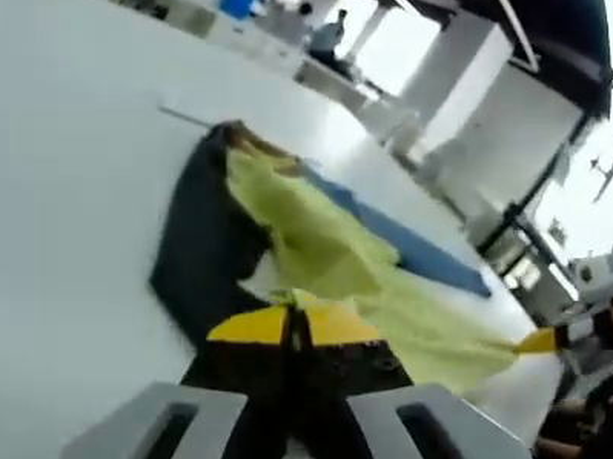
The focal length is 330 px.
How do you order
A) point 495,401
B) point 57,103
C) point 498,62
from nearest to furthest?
point 57,103
point 495,401
point 498,62

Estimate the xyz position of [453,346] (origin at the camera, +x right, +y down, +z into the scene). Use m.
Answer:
(0.156, 0.131, 0.311)

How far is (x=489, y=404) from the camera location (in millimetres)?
299

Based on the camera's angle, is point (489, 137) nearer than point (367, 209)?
No

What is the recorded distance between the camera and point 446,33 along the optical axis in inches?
148.06

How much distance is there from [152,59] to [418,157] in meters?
3.882

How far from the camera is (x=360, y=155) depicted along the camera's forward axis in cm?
78.3

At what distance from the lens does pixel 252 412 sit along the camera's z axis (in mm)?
68

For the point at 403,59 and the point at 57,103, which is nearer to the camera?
the point at 57,103

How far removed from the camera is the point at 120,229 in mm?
216

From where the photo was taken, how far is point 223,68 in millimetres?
689

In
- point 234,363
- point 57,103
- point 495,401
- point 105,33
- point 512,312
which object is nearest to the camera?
point 234,363

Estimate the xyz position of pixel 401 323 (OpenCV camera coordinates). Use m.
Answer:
(0.097, 0.099, 0.318)

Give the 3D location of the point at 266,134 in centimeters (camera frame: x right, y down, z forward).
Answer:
(-6.7, -15.8, 52.6)

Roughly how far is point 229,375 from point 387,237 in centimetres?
43.7

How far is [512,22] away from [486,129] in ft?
5.479

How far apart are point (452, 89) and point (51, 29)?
4.361 metres

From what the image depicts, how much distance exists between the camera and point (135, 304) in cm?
18.3

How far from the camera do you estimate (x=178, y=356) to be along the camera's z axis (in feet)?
0.581

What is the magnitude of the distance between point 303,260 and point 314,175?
0.799ft

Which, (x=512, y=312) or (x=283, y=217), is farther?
(x=512, y=312)

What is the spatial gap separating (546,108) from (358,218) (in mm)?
4737

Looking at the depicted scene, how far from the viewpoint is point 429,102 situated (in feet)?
12.980
